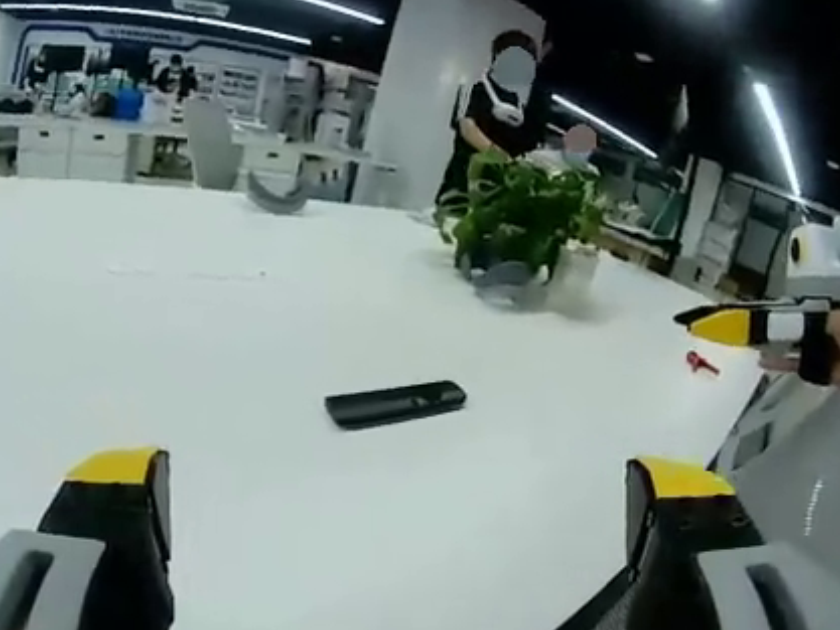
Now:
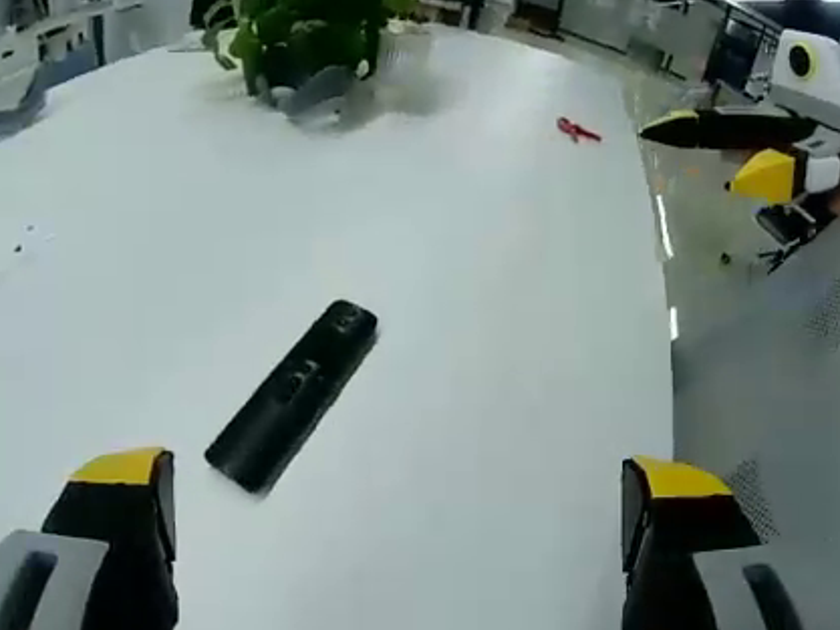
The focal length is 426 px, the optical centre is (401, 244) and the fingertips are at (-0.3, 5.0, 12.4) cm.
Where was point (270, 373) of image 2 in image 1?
[388, 389]
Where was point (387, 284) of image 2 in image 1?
[489, 387]
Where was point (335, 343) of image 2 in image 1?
[435, 393]
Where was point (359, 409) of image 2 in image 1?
[433, 431]
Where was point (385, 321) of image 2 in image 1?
[474, 404]
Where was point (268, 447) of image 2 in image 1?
[365, 417]
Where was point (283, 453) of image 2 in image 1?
[373, 421]
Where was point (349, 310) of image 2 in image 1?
[453, 388]
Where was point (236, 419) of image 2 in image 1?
[355, 396]
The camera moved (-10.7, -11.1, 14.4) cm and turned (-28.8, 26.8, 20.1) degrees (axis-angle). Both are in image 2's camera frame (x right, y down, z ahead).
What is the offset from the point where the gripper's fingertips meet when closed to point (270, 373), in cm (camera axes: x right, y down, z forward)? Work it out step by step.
Match in image 1: (388, 389)
Lens distortion: small
Corrected for the turn = (388, 389) rotated by (28.8, -26.8, -20.1) degrees = (193, 206)
Parallax in y = 206 - 373 = -167 px
Pixels from centre = 206 - 244 = -38 px
Depth = (focal length × move down - pixels from centre × move ahead) / parallax = (426 × (-11.1) - (-38) × 14.4) / (-167) = (-4728.6 - (-547.2)) / (-167) = -4181.4 / (-167) = 25.0 cm
Right of the camera ≈ -8.3 cm
Down from the camera ≈ 8.1 cm
From the fingertips = (right, down, depth) - fingertips = (-8.3, 8.1, 25.0) - (-0.3, 5.0, 12.4) = (-8.0, 3.1, 12.6) cm
Is that point where the fingertips would close? no
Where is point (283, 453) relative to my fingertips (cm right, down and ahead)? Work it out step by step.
Match in image 1: (373, 421)
Lens distortion: large, but it mostly cancels out here
Corrected for the turn = (373, 421) rotated by (28.8, -26.8, -20.1) degrees = (193, 241)
Parallax in y = 241 - 453 = -212 px
Pixels from centre = 241 - 244 = -3 px
Depth = (focal length × move down - pixels from centre × move ahead) / parallax = (426 × (-11.1) - (-3) × 14.4) / (-212) = (-4728.6 - (-43.2)) / (-212) = -4685.4 / (-212) = 22.1 cm
Right of the camera ≈ -7.0 cm
Down from the camera ≈ 12.3 cm
From the fingertips = (right, down, depth) - fingertips = (-7.0, 12.3, 22.1) - (-0.3, 5.0, 12.4) = (-6.7, 7.3, 9.7) cm
Is that point where the fingertips would close? no
